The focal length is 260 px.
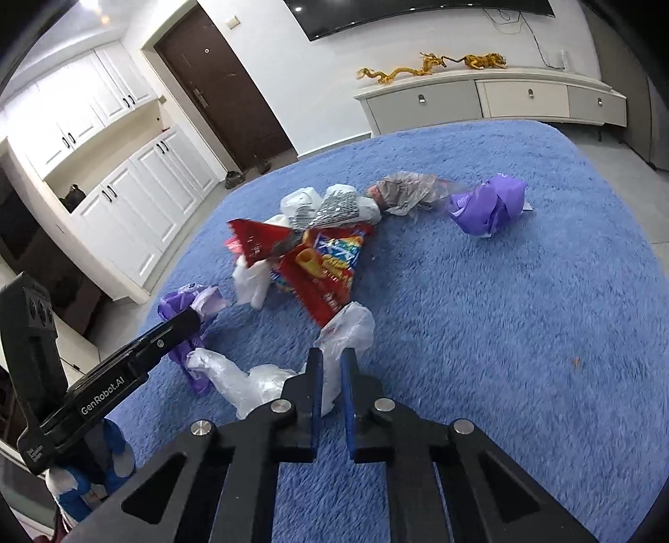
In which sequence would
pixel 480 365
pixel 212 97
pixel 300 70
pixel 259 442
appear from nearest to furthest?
pixel 259 442, pixel 480 365, pixel 300 70, pixel 212 97

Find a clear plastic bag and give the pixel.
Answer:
(335, 338)

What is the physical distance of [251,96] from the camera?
1.77 meters

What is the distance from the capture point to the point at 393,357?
13.1 centimetres

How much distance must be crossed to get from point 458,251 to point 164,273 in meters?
2.19

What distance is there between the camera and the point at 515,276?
0.12 meters

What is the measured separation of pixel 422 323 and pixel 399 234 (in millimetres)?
78

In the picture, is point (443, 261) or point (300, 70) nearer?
point (443, 261)

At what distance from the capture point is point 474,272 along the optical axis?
13.8cm

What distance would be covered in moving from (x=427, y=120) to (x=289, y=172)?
113.4cm

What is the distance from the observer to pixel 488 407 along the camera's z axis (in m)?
0.09

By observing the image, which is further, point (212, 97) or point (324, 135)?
point (212, 97)

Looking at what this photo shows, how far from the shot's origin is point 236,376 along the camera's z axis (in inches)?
4.88

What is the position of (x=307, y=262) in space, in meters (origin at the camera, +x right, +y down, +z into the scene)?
(-0.011, -0.015, 0.132)

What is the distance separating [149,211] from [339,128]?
161.3cm

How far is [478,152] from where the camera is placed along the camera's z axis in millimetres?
207

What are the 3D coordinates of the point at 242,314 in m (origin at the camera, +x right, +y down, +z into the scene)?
(-0.074, 0.020, 0.210)

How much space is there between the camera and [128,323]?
61.62 inches
